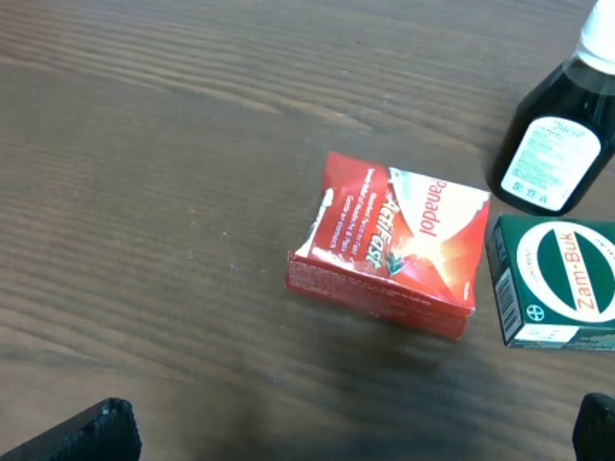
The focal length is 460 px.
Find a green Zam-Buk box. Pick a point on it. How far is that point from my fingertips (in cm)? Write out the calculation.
Where the fingertips would meet: pixel (340, 420), depth ≈ 9.5 cm
Green Zam-Buk box: pixel (571, 293), depth ≈ 21.0 cm
Ahead = object depth - fingertip depth = 21.0 - 9.5 = 11.5 cm
Right of the fingertips ≈ 10.5 cm
Down from the fingertips ≈ -1.7 cm
Total distance = sqrt(ahead^2 + right^2 + down^2) = sqrt(11.5^2 + 10.5^2 + (-1.7)^2) = 15.7 cm
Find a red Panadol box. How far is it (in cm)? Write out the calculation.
Location: (387, 256)
Edges: (317, 220), (475, 266)
Size in the image = sqrt((475 - 317)^2 + (266 - 220)^2) = 165 px
Physical size ≈ 7.5 cm
Distance from the camera = focal length * physical size / size in the image = 460 * 7.5 / 165 = 20.9 cm
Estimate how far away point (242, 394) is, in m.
0.198
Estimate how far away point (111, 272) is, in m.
0.226
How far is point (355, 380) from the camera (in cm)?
20.5
